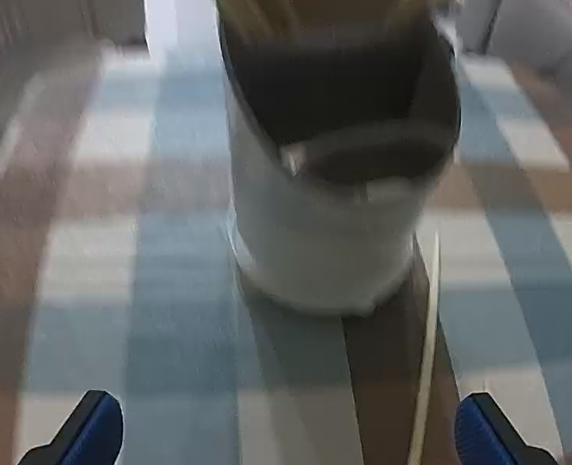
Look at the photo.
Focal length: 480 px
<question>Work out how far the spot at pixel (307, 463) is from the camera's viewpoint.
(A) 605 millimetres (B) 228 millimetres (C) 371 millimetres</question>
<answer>B</answer>
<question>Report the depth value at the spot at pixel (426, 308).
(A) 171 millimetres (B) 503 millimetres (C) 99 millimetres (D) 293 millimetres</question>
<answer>D</answer>
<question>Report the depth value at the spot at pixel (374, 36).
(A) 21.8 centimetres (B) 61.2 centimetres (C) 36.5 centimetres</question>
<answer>A</answer>
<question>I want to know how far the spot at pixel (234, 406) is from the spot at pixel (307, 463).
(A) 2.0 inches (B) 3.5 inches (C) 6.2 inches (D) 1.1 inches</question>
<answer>A</answer>
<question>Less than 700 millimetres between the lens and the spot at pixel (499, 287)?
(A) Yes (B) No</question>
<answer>A</answer>
